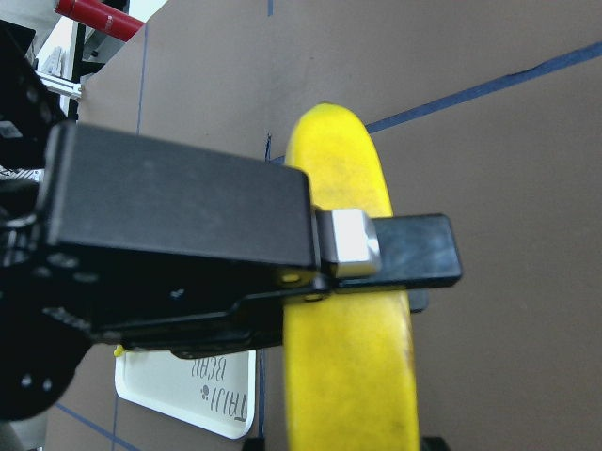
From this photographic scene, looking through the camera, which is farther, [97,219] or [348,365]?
[348,365]

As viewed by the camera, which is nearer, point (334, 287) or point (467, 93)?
point (334, 287)

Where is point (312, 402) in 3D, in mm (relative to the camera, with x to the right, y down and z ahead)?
(2, 42, 103)

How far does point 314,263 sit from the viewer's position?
9.3 cm

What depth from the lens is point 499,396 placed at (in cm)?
30.4

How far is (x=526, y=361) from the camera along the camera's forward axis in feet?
0.967

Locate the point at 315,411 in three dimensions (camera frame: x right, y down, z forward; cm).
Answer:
(0.3, 4.4, 10.2)

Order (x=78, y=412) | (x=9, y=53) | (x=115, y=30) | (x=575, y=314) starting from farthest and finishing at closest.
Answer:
(x=115, y=30), (x=78, y=412), (x=575, y=314), (x=9, y=53)

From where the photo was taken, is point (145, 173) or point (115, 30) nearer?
point (145, 173)

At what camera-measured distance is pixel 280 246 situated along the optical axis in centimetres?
9.0

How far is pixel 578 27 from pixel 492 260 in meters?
0.172

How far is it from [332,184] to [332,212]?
0.020m

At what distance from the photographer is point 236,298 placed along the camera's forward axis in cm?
10.8

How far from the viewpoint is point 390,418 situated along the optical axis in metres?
0.102

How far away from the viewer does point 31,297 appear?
0.345 ft

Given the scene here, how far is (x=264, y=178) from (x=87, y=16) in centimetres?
115.1

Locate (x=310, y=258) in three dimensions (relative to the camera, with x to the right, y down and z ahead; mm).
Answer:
(2, 7, 93)

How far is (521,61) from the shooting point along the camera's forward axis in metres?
0.324

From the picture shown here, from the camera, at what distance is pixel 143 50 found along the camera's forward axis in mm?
883

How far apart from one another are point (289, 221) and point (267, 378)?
16.81 inches

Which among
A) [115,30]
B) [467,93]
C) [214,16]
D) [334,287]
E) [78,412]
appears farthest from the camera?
[115,30]

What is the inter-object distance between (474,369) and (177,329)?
26.7cm
